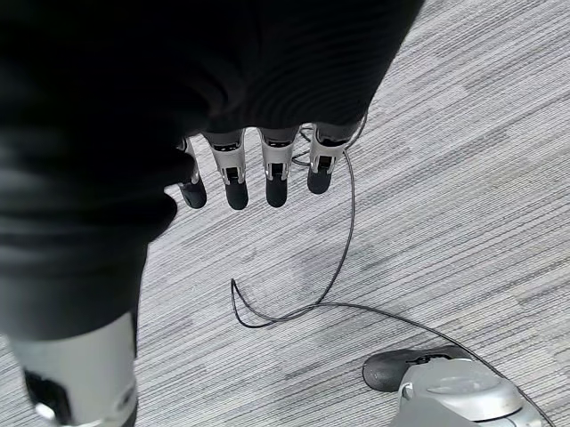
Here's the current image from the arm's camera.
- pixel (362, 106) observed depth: 8 cm
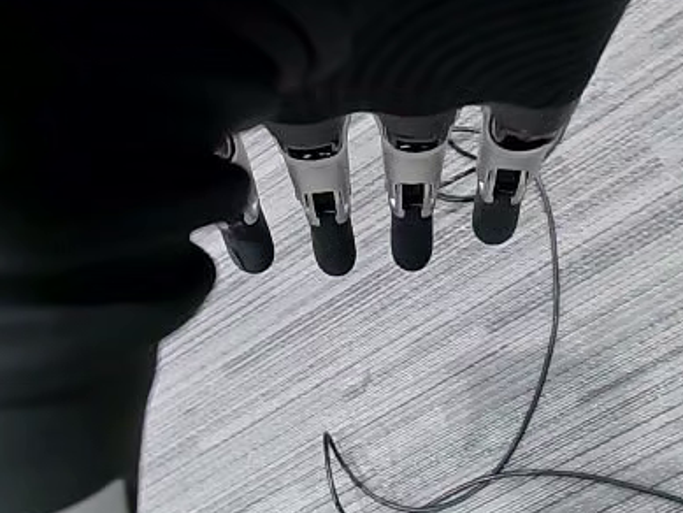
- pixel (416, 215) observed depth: 18 cm
